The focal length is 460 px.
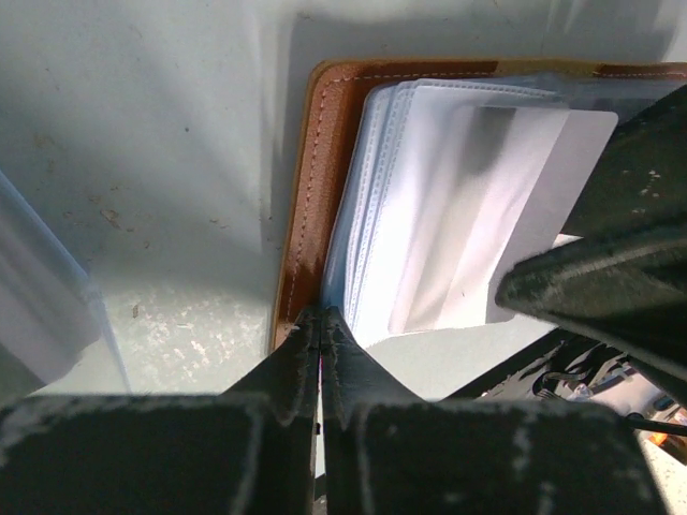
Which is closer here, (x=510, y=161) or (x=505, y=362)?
(x=510, y=161)

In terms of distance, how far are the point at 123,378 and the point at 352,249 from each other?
7.5 cm

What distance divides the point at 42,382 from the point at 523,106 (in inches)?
5.88

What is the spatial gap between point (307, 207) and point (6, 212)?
0.222ft

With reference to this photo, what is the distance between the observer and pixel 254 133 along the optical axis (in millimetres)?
106

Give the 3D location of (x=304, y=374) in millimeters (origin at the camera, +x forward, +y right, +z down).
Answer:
(90, -8, 23)

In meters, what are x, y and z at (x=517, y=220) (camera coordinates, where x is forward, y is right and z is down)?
(0.156, 0.058, -0.012)

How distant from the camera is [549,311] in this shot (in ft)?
0.417

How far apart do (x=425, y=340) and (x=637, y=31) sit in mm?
141

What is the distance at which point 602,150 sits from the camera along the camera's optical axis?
145mm

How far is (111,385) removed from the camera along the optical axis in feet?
0.419

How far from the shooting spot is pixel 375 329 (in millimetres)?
159

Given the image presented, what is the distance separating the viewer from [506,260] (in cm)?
16.4

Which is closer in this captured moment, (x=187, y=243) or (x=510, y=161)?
(x=187, y=243)

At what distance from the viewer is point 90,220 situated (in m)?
0.097

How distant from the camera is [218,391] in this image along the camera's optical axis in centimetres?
15.5

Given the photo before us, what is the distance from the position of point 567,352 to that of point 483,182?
22.2cm

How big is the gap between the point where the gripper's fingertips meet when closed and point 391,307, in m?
0.024

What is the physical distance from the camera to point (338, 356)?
0.099m

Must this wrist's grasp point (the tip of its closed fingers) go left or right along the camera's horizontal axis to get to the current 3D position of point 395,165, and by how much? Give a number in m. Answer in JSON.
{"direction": "right", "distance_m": 0.021}

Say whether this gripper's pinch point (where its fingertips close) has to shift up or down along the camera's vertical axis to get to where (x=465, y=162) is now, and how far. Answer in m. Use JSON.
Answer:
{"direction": "up", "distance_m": 0.047}

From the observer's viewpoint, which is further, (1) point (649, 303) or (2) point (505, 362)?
(2) point (505, 362)

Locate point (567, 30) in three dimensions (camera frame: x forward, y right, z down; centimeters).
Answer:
(14.1, 6.8, -6.9)

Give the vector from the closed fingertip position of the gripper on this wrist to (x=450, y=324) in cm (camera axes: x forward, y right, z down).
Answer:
(2.4, 4.7, 0.6)

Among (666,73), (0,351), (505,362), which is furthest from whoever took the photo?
(505,362)

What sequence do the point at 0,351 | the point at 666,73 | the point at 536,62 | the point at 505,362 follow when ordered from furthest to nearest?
the point at 505,362
the point at 666,73
the point at 536,62
the point at 0,351
